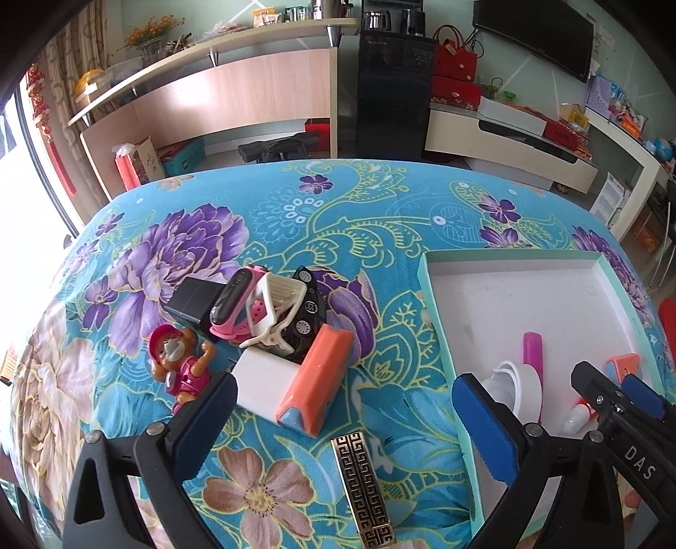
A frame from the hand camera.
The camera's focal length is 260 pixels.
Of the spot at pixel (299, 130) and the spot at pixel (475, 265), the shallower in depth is the spot at pixel (475, 265).
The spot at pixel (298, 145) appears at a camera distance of 89.0 cm.
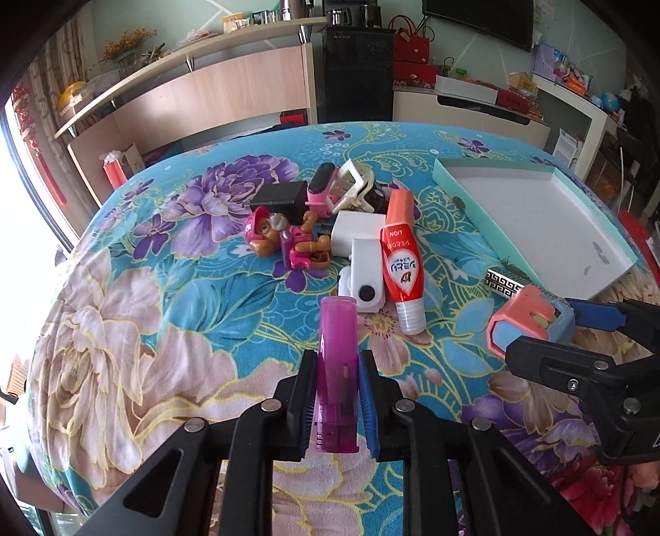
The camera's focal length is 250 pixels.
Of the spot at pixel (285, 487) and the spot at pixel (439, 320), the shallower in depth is the spot at pixel (285, 487).
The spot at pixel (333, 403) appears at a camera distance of 10.9 cm.
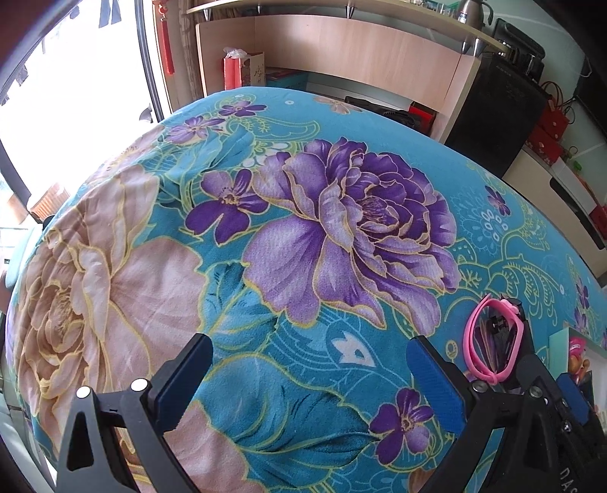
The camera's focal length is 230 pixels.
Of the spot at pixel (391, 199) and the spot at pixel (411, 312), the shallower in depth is the spot at pixel (411, 312).
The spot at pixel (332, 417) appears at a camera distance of 11.0 cm.
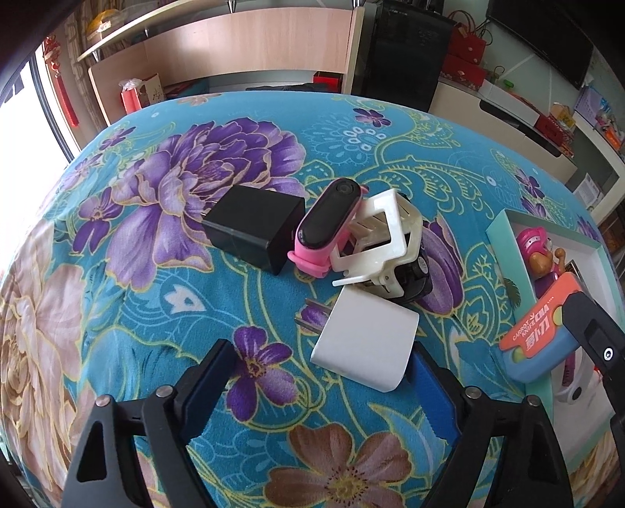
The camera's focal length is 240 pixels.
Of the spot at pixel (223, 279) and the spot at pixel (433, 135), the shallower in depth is the spot at pixel (223, 279).
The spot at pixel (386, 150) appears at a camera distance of 20.4 cm.
